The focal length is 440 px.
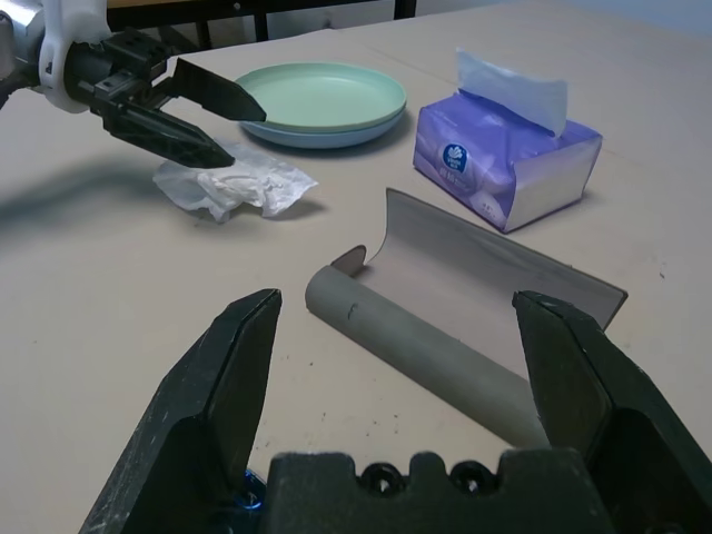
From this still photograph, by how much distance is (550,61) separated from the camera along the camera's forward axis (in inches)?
26.70

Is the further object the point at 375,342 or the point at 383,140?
the point at 383,140

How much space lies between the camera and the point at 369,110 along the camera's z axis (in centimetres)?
48.0

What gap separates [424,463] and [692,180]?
485 millimetres

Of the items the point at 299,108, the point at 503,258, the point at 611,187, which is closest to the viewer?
the point at 503,258

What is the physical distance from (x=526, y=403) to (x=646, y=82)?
63.4 cm

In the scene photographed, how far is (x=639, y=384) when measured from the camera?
0.08m

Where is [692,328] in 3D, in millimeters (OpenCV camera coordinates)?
(215, 41, 275)

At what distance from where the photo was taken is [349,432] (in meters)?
0.21

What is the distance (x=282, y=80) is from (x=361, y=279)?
33.1cm

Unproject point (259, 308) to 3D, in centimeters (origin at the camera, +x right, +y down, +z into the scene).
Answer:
(-2.3, 1.1, 10.9)

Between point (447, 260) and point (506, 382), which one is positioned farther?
point (447, 260)

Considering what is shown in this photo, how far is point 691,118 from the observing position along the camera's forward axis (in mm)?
530

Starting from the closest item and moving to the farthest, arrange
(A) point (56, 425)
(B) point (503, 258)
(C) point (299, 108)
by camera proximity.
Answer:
1. (A) point (56, 425)
2. (B) point (503, 258)
3. (C) point (299, 108)

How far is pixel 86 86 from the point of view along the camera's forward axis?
0.924 feet

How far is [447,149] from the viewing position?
1.153ft

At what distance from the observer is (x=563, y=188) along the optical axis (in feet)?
1.15

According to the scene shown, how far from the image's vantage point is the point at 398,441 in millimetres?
211

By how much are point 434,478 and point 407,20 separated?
3.069ft

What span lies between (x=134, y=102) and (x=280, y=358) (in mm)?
185

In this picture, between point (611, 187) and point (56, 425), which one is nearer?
point (56, 425)

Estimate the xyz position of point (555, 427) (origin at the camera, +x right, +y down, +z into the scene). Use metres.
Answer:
(0.044, 0.036, 0.095)

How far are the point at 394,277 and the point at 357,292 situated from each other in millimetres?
49
